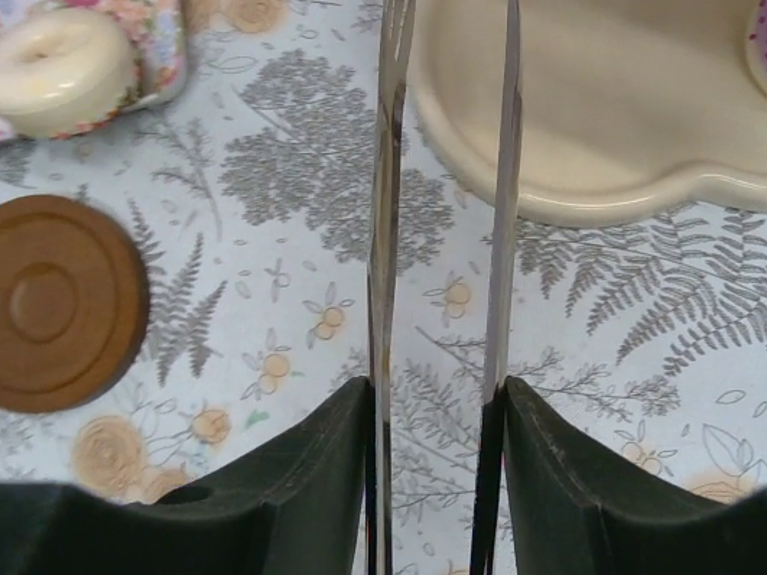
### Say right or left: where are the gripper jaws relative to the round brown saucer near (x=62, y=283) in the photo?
right

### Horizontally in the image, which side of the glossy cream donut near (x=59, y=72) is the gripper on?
right

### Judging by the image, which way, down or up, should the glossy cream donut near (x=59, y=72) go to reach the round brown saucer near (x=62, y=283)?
down

